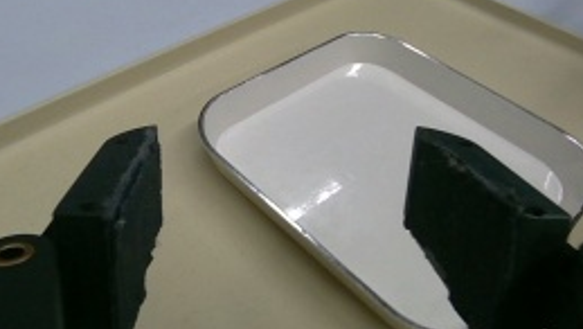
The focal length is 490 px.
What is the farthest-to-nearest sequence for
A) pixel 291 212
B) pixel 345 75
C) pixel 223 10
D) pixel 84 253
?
pixel 223 10
pixel 345 75
pixel 291 212
pixel 84 253

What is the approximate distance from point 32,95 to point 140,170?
0.206 meters

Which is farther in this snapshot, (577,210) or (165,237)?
(577,210)

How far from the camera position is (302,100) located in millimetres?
279

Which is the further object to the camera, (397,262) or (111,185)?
(397,262)

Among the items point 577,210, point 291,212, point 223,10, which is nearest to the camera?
point 291,212

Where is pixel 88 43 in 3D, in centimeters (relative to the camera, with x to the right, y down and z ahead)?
(-12.6, -7.4, 28.8)

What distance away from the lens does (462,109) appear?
294 millimetres

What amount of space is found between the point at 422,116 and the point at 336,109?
5.0 centimetres

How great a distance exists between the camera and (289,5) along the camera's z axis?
1.081ft

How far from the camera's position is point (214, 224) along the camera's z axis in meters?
0.212

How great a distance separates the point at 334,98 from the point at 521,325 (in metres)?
0.213

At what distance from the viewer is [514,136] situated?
0.282 meters

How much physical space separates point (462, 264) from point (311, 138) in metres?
0.173

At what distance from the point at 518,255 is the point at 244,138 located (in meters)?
0.184

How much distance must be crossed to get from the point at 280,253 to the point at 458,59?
0.201 m

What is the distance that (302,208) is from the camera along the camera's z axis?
227 mm

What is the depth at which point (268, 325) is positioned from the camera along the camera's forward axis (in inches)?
7.31

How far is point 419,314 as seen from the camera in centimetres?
20.1

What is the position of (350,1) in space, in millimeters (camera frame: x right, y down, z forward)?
(43, -122, 365)

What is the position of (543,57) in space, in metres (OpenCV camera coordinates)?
(0.174, -0.075, 0.353)

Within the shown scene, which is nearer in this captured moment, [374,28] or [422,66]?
[422,66]

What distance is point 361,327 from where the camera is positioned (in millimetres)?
193
